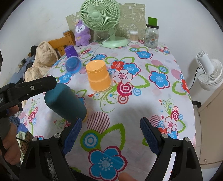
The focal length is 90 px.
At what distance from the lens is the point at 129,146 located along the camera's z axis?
0.160 m

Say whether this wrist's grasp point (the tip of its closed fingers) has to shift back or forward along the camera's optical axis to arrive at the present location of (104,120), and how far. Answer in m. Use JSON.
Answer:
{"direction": "forward", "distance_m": 0.077}

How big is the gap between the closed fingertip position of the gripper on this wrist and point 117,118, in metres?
0.079

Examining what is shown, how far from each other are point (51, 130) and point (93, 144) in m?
0.143

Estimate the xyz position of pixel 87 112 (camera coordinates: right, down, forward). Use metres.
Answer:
(-0.065, 0.046, 0.224)

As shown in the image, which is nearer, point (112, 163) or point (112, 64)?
point (112, 163)

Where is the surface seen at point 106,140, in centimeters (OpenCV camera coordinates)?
(-1.0, 10.2, 17.6)

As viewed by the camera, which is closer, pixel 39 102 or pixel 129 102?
pixel 129 102

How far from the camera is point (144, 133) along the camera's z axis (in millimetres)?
93

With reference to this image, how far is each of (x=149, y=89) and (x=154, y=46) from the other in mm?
320

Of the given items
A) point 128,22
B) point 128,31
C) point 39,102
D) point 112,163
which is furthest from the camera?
point 128,31

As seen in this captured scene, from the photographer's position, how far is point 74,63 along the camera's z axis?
0.340 meters

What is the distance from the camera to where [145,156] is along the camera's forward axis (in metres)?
0.141

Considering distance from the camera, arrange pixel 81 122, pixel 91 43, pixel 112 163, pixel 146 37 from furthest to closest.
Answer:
pixel 91 43 → pixel 146 37 → pixel 112 163 → pixel 81 122

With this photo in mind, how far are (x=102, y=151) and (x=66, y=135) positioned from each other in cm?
12.7

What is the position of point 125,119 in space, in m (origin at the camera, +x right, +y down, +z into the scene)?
(0.036, 0.058, 0.199)

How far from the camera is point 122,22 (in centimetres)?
41.9

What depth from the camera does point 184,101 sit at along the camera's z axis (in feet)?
0.637

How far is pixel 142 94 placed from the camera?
9.15 inches

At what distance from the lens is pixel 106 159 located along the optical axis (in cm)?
14.8

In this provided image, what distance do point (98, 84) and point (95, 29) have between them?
355 mm

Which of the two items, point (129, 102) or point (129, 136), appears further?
point (129, 102)

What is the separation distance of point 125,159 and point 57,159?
0.154m

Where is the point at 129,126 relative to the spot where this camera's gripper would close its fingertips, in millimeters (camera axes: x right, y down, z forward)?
(43, 36, 58)

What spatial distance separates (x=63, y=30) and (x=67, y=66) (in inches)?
21.80

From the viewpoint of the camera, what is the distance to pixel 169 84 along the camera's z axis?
0.240 meters

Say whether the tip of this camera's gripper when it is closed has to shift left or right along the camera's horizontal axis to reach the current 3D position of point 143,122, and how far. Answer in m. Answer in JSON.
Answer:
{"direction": "right", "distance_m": 0.041}
